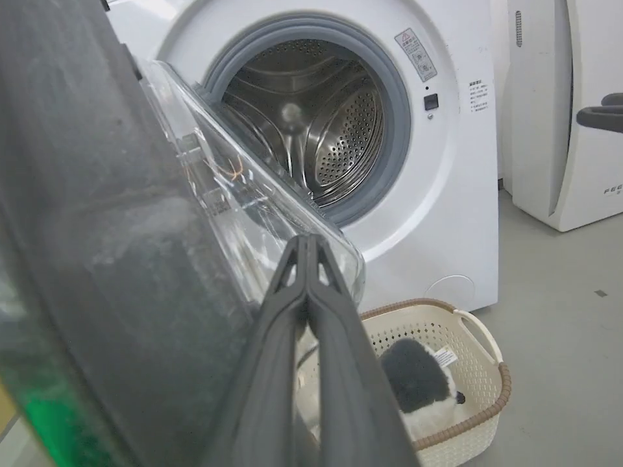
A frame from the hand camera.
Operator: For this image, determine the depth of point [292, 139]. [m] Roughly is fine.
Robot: 0.86 m
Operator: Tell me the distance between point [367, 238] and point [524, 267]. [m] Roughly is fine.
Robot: 0.49 m
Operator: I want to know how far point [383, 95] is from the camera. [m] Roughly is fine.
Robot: 0.49 m
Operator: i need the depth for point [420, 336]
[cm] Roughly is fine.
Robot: 60 cm
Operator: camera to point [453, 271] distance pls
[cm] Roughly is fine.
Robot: 63 cm
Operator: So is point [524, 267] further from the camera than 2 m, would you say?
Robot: no
